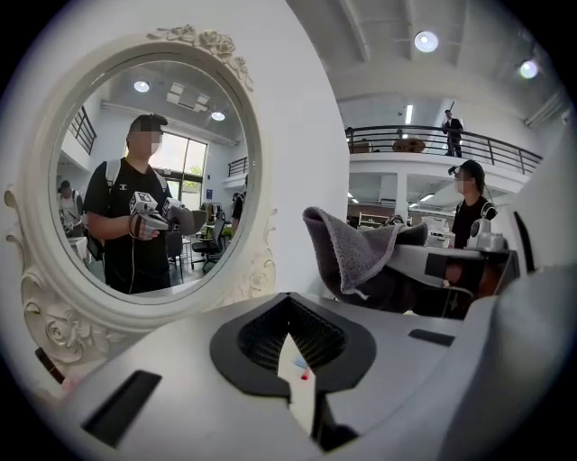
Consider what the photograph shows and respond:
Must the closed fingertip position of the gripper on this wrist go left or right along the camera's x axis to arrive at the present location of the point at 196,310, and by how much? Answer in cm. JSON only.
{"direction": "left", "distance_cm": 20.7}

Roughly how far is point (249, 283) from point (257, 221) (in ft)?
0.603

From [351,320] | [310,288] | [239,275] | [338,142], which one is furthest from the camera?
[338,142]

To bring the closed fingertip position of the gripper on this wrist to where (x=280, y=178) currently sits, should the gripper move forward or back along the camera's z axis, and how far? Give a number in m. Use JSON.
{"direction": "forward", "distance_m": 0.330}

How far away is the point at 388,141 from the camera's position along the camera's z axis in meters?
2.744

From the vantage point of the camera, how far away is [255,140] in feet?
1.114

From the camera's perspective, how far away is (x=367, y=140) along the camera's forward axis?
2.922m

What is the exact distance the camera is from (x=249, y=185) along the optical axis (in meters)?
0.381

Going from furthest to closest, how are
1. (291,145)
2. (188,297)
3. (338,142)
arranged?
(338,142), (291,145), (188,297)

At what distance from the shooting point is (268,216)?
402 mm

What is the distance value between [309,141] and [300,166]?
0.176 metres

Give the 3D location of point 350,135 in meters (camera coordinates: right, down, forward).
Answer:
(1.694, -2.509, 3.058)

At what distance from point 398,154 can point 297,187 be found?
3.479 metres

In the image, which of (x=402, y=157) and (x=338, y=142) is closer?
(x=338, y=142)

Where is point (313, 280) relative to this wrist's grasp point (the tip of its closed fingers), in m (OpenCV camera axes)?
(0.168, 0.301, 0.770)

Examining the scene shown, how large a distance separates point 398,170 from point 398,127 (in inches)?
51.19

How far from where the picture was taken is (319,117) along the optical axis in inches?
26.53

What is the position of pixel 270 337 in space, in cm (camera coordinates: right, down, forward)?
(-1.2, 7.5, 7.8)

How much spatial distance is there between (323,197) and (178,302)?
813mm

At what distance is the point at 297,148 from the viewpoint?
20.14 inches

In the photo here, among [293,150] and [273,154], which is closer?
[273,154]

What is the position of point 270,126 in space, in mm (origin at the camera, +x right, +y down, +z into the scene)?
(-50, -315, 361)

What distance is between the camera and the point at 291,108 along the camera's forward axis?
0.440 meters

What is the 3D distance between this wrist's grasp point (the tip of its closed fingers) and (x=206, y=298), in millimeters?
270

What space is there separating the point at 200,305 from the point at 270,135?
48.7 centimetres

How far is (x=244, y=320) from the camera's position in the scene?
0.066 meters

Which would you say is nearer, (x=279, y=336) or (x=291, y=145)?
(x=279, y=336)
